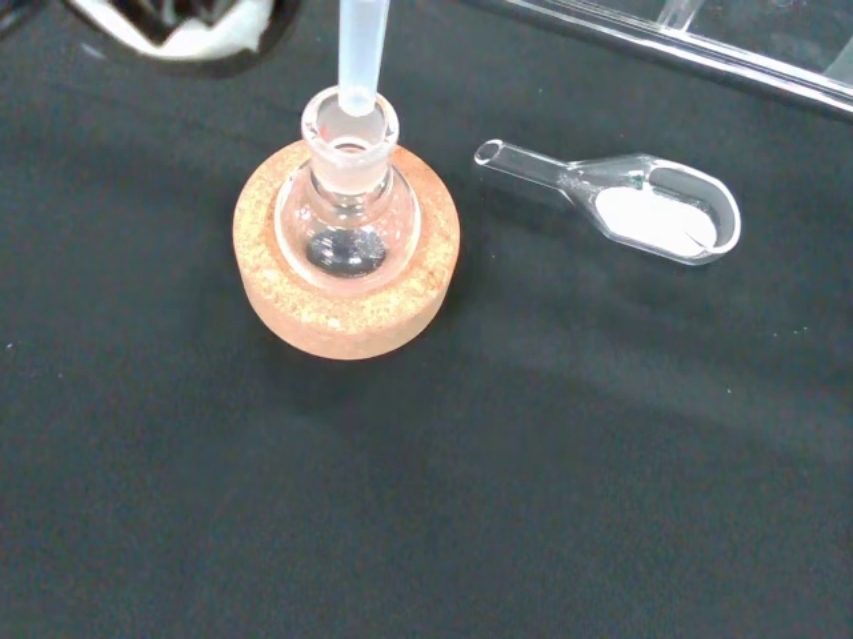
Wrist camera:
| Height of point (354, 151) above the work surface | 0.08m. |
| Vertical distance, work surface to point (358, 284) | 0.03m. |
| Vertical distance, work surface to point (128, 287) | 0.00m. |
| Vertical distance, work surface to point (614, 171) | 0.02m. |
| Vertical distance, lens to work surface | 0.28m. |
